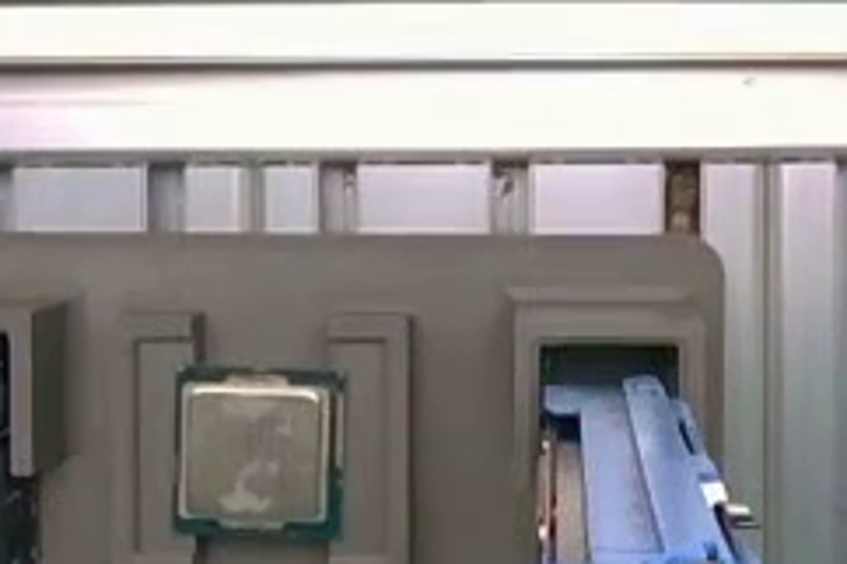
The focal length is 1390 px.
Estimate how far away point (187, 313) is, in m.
0.307
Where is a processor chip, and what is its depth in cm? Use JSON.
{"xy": [257, 450], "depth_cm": 30.1}
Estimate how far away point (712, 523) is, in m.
0.178
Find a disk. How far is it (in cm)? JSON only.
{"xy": [635, 481], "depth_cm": 19.6}
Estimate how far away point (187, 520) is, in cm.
30.3
